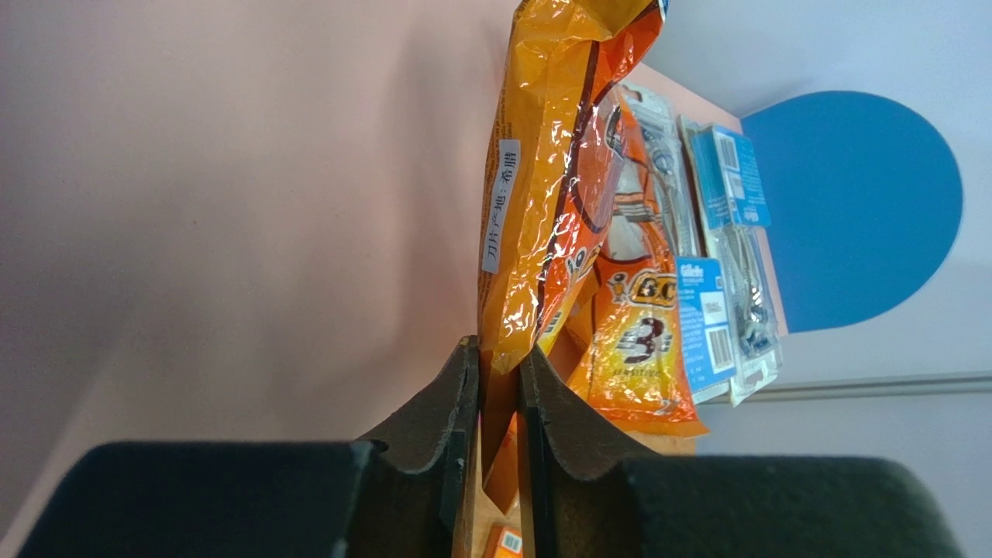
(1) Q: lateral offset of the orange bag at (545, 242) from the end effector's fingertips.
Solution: 0.011 m to the right
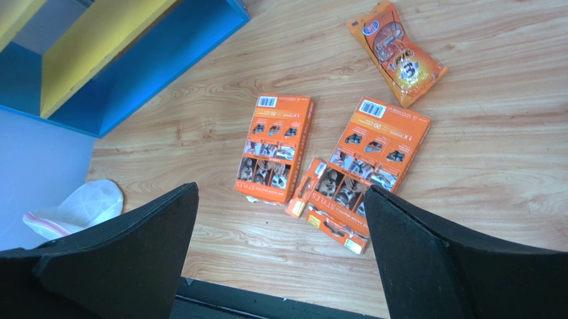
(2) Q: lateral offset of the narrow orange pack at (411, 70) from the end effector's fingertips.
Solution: 0.181 m to the right
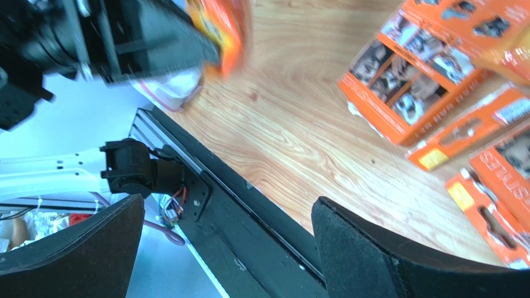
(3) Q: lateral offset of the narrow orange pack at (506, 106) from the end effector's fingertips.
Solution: 0.199 m to the right
